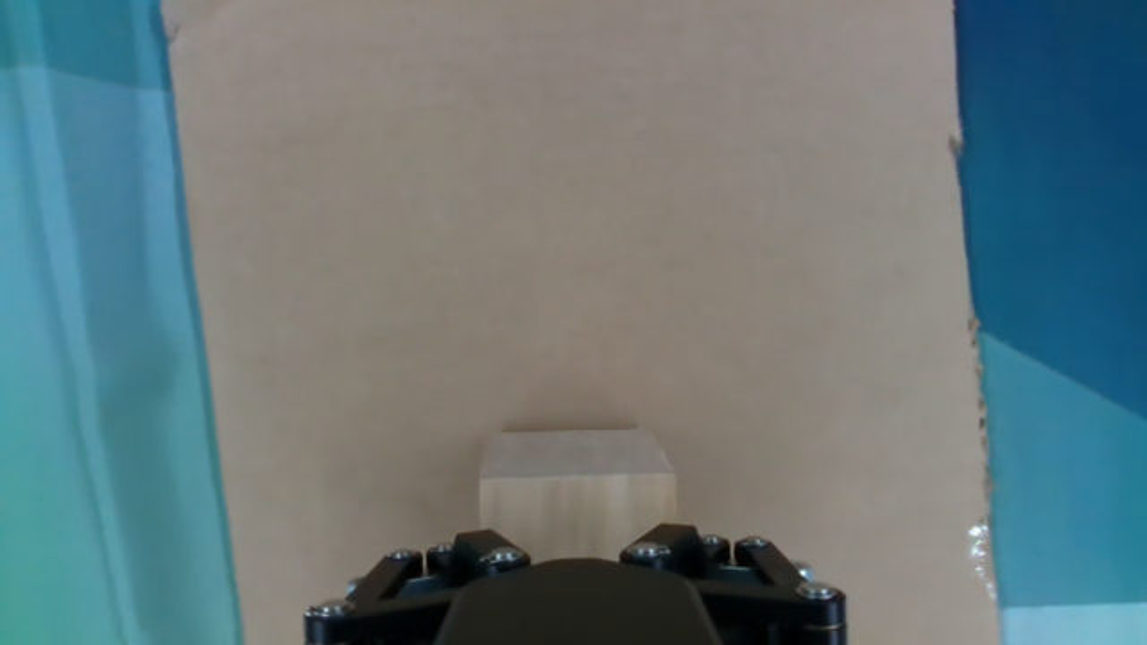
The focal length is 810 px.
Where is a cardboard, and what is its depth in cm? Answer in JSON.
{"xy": [570, 215], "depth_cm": 29.6}
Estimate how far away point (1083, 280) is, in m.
0.313
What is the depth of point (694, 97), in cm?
29.7
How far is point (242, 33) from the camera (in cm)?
28.7
